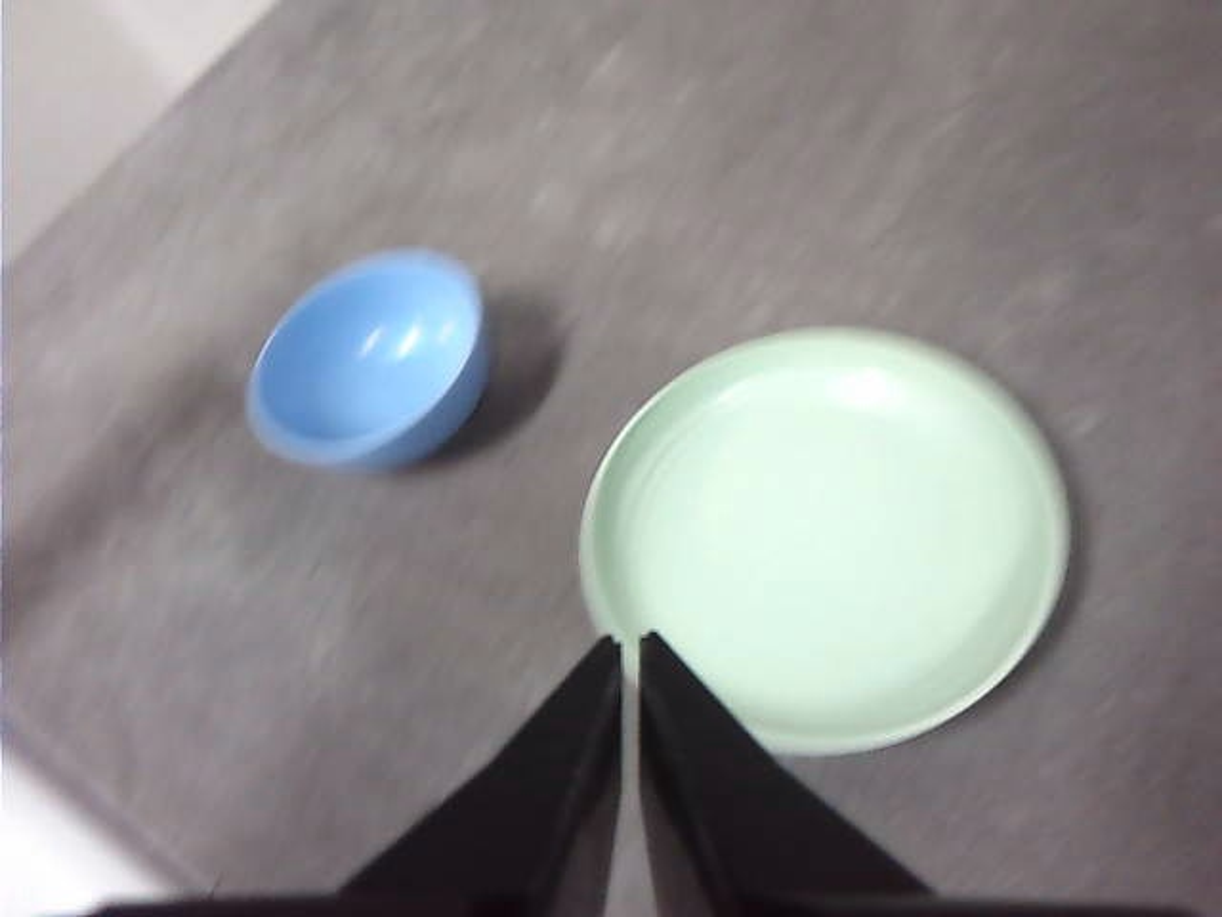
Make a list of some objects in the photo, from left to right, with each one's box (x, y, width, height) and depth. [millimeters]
- blue bowl: [246, 250, 245, 218], 519 mm
- light green plate: [580, 329, 489, 424], 384 mm

